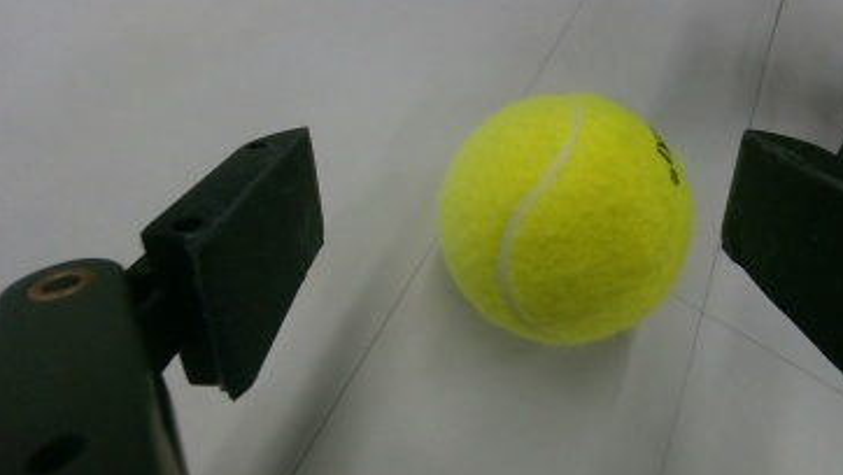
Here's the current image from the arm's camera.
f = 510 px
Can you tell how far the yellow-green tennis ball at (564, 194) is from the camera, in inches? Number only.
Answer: 4.3
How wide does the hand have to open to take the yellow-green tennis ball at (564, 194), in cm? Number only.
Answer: 6.1
